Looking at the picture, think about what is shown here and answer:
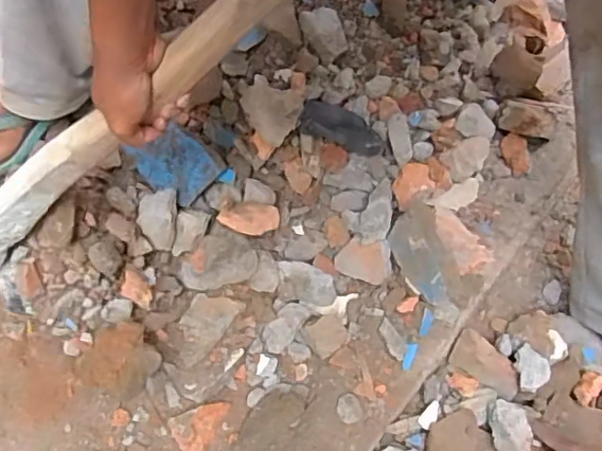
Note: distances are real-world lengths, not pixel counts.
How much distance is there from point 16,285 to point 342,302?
1.347 feet

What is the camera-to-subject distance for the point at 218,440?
757 mm

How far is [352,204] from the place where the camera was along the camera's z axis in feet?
2.761

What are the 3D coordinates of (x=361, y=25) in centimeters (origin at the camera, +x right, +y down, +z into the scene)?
(8.8, -28.8, 86.1)

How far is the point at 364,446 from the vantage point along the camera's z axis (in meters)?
0.745

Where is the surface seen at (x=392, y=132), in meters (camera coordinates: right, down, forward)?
(0.128, -0.129, 0.830)

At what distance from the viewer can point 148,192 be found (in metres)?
0.830

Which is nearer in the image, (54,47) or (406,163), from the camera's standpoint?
(54,47)

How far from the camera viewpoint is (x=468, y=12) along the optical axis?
0.877 metres

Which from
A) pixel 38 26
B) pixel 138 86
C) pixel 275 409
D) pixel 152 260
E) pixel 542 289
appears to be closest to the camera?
pixel 138 86

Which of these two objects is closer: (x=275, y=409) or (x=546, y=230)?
(x=275, y=409)

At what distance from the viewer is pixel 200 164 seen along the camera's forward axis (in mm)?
815

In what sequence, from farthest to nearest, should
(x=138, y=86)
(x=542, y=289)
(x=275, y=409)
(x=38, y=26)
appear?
(x=542, y=289)
(x=275, y=409)
(x=38, y=26)
(x=138, y=86)

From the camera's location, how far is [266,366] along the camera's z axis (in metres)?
0.786

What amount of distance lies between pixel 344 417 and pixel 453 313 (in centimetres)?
19.2

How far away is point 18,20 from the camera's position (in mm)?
631

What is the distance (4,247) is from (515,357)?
26.76 inches

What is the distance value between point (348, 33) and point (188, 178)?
30.8 cm

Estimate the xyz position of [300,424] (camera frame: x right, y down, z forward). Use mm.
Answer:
(0, 245, 742)

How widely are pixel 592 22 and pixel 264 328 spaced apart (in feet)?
1.711

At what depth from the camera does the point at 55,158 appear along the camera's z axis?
623mm

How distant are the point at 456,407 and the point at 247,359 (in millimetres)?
289

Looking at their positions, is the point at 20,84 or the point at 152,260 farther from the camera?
the point at 152,260
